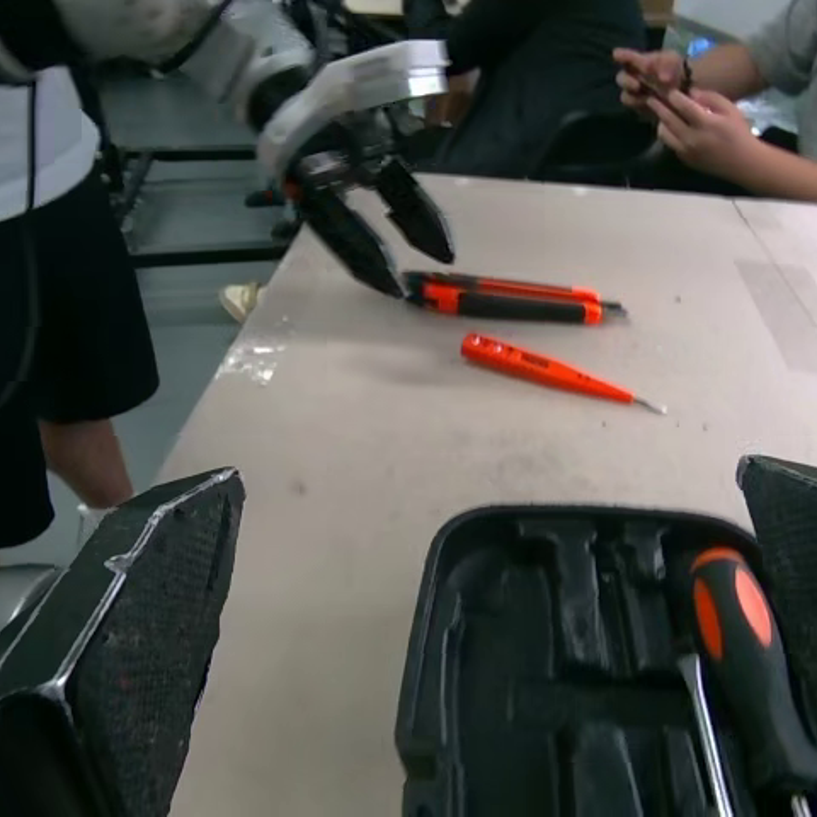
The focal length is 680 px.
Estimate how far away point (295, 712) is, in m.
0.231
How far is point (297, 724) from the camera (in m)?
0.227
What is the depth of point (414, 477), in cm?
32.4
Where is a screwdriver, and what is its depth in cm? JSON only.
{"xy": [491, 353], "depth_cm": 38.6}
